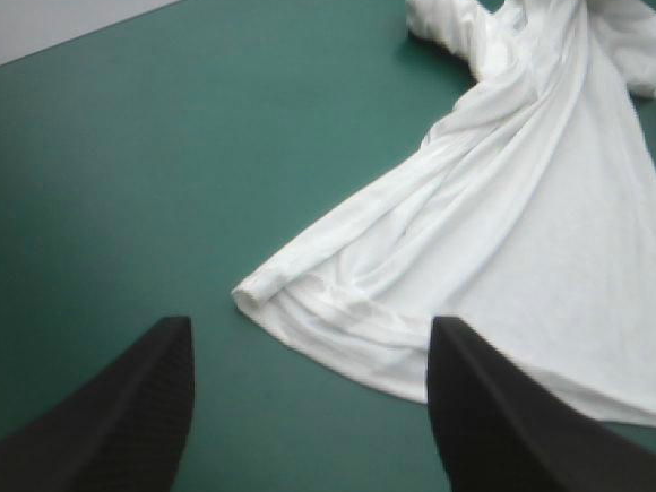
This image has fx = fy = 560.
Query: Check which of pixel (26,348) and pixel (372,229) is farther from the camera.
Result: Pixel (372,229)
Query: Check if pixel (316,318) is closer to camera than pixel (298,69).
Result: Yes
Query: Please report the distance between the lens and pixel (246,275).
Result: Roughly 48.2 cm
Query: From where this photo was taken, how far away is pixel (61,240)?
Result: Roughly 48.5 cm
